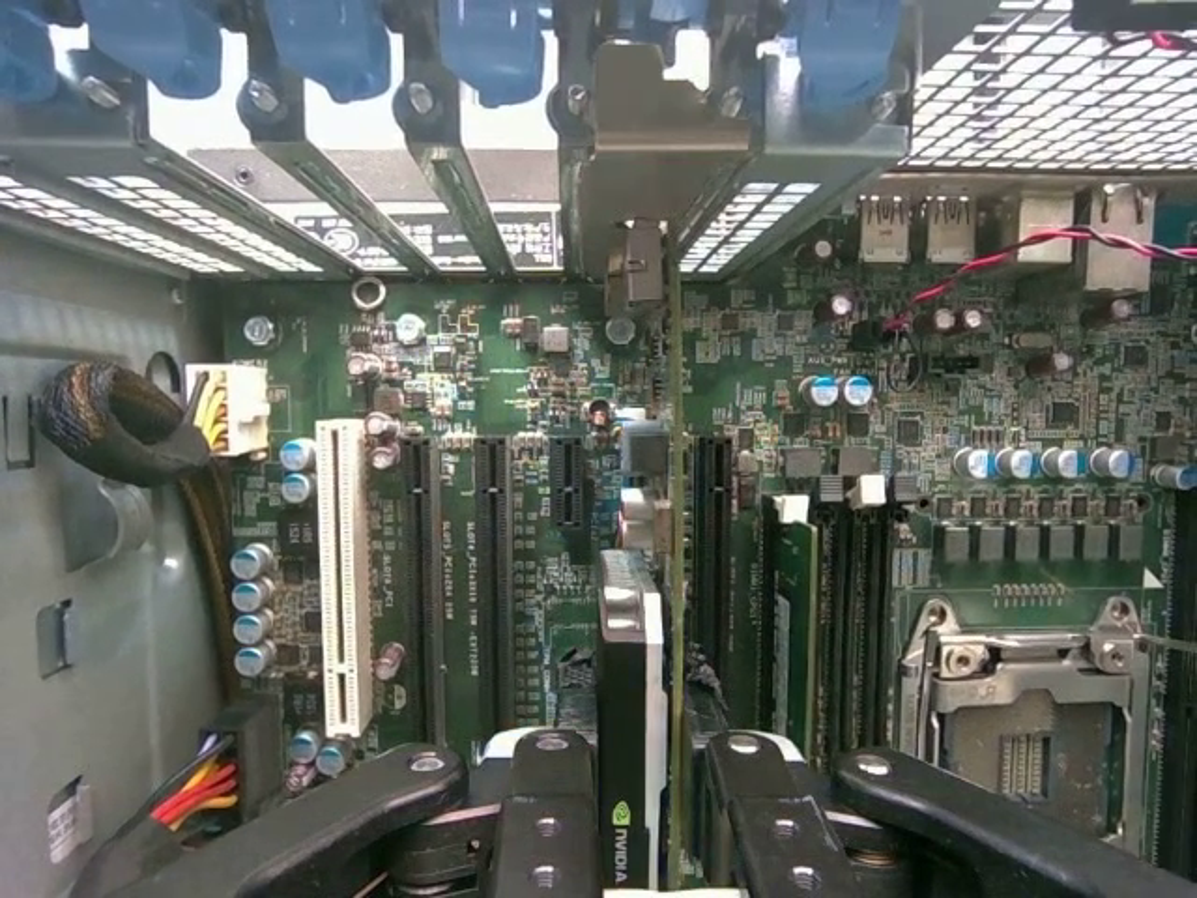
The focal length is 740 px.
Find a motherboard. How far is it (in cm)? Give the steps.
Position in the image: (928, 506)
Opposite edges: (236, 510), (1169, 561)
Size in the image = √((1169 - 236)² + (561 - 510)²) = 934 px
Real size ≈ 27.2 cm
Depth = focal length · real size / size in the image = 740 · 27.2 / 934 = 21.6 cm
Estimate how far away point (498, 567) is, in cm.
20.9
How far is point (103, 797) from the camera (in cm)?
16.2
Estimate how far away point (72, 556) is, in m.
0.153
